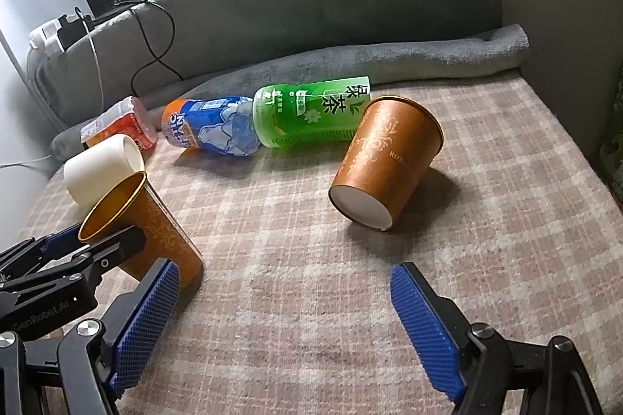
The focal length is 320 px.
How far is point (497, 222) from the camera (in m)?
0.190
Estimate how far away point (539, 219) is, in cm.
17.5
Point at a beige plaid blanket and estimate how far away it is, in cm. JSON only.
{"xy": [287, 374], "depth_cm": 16.7}
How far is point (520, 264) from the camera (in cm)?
16.1
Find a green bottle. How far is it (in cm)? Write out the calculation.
Pixel: (327, 109)
Edge pixels: (309, 83), (314, 141)
Size in pixels = √((314 − 309)² + (141 − 83)²) = 58 px
Actual size ≈ 5.6 cm
Depth = focal length × actual size ÷ size in pixels = 320 × 5.6 ÷ 58 = 30.9 cm
